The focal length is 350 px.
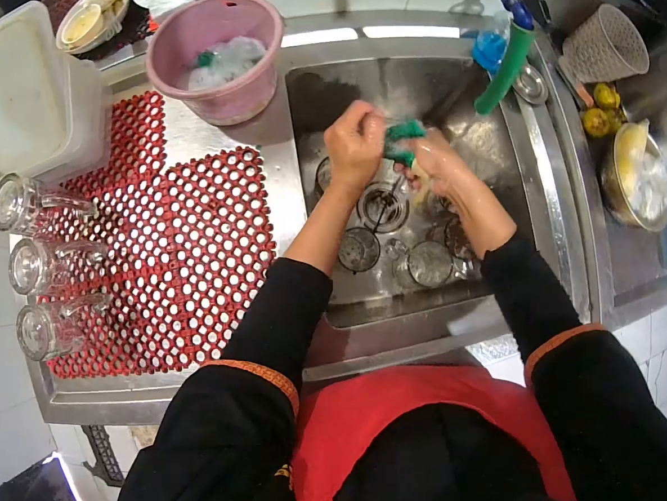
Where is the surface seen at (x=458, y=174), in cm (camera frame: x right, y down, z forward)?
(14.2, -8.7, 37.2)

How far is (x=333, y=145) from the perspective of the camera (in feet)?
1.301

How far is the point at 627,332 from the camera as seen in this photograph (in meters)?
1.308

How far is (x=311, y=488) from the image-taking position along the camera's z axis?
18.1 cm

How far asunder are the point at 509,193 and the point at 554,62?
0.269 m

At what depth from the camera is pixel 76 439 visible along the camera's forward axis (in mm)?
1207

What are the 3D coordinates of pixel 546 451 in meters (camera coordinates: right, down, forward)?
(0.141, 0.131, 0.169)

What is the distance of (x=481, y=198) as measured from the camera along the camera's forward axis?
1.191 feet

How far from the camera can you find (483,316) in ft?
1.560

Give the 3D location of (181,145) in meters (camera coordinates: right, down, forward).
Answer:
(-0.226, -0.159, 0.469)

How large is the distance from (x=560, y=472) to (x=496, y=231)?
261 millimetres

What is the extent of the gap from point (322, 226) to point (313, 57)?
29.7 cm

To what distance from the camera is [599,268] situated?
454mm

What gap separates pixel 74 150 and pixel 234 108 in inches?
8.94

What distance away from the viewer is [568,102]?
0.467m

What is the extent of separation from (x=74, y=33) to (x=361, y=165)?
24.89 inches

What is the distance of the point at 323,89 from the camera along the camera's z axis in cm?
60.0

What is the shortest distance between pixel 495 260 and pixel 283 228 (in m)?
0.275
